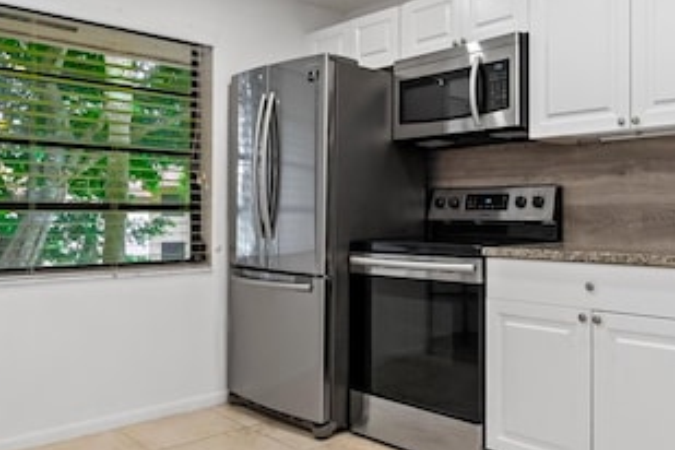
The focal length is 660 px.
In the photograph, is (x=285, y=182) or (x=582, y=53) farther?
(x=285, y=182)

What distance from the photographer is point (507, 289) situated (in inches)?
96.8

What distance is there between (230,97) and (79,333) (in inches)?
55.4

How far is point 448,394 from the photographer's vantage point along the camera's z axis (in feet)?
8.76

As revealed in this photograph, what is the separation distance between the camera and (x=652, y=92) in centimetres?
224

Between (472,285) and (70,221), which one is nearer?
(472,285)

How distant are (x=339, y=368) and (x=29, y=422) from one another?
1.39 m

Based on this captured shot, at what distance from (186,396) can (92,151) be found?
1.33 meters

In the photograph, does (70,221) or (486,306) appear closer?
(486,306)

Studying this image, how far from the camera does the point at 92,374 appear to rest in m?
3.30

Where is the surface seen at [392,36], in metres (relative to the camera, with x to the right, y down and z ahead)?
(0.28, -0.93, 3.26)

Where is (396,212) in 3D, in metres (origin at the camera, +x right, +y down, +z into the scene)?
(0.31, -0.06, 3.32)

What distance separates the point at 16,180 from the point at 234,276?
3.63ft

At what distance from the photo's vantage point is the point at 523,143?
122 inches

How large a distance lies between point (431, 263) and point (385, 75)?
1.06 m

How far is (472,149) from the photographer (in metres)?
3.34

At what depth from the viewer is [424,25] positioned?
309 cm

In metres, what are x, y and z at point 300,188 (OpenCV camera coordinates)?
(-0.16, -0.17, 3.16)

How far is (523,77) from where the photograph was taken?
2658 millimetres

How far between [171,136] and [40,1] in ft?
2.71

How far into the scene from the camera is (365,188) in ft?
10.5
